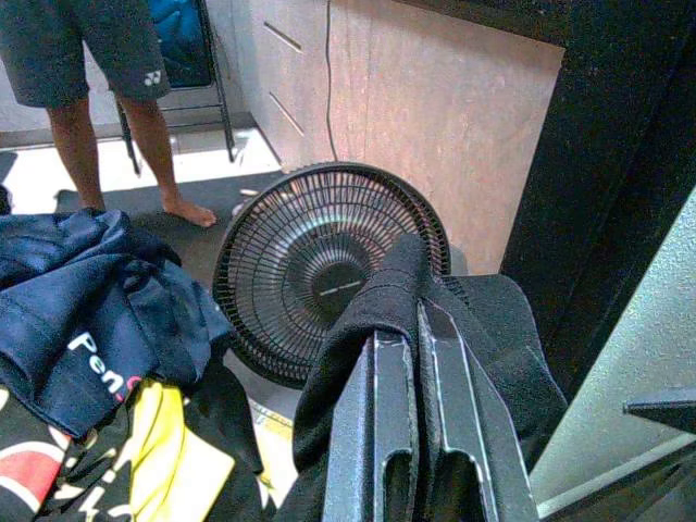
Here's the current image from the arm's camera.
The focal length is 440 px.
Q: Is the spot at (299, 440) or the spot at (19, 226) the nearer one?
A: the spot at (299, 440)
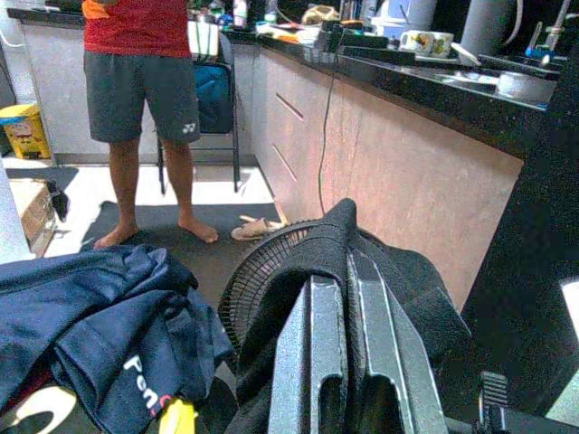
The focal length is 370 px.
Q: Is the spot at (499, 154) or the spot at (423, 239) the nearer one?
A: the spot at (499, 154)
